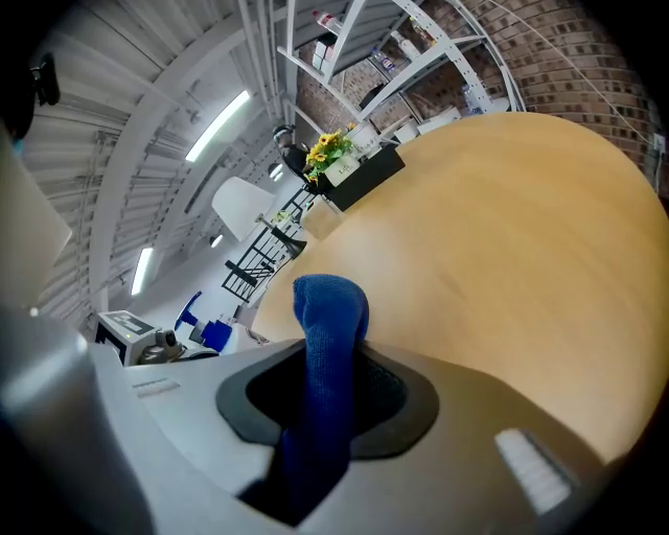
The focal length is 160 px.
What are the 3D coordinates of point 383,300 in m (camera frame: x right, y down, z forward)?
(0.062, 0.046, 0.185)

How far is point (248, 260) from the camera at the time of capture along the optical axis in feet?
11.774

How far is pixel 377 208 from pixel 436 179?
14.2cm

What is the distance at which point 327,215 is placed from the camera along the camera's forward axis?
1.731 feet

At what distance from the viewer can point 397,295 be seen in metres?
0.174

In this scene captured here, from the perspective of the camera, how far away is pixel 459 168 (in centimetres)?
21.2

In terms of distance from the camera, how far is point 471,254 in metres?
0.130

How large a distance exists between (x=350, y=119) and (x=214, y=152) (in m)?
2.495

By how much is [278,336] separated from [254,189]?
0.466 m

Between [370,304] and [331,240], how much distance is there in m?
0.271

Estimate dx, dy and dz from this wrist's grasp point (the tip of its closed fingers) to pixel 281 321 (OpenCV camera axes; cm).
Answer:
(-11.1, 8.5, 24.4)

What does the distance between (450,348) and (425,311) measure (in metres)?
0.042

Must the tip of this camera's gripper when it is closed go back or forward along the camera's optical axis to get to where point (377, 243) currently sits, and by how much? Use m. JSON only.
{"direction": "forward", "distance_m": 0.159}

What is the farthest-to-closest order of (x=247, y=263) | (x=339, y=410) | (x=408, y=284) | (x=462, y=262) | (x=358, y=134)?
(x=247, y=263), (x=358, y=134), (x=408, y=284), (x=462, y=262), (x=339, y=410)

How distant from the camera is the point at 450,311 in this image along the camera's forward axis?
0.118 meters

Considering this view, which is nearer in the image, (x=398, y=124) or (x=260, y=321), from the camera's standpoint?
(x=260, y=321)

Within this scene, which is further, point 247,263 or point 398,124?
point 247,263

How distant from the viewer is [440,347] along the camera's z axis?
106 millimetres

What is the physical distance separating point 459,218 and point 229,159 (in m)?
4.250

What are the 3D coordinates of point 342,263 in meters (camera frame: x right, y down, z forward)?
(0.021, 0.002, 0.314)

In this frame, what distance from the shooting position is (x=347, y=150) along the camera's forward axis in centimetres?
45.0

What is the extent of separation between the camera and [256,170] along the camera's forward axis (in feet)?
12.495

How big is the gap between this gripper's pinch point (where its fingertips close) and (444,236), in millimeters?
180

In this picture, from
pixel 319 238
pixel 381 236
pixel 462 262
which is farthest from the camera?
pixel 319 238

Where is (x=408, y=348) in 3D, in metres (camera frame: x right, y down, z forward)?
(0.070, 0.079, 0.127)

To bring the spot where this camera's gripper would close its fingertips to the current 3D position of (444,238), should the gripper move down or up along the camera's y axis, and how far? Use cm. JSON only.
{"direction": "up", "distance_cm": 8.2}
